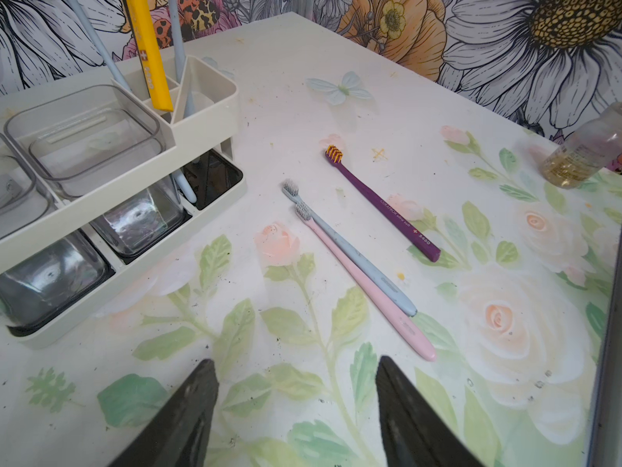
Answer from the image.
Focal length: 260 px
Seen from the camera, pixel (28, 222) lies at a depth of 14.1 centimeters.
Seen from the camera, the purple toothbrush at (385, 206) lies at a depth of 30.9 centimeters.
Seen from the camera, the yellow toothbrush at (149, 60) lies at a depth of 16.2 centimeters.
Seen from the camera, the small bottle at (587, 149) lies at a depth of 34.1 centimeters.
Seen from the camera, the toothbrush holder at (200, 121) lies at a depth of 18.7 centimeters.
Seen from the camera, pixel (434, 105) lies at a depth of 46.4 centimeters.
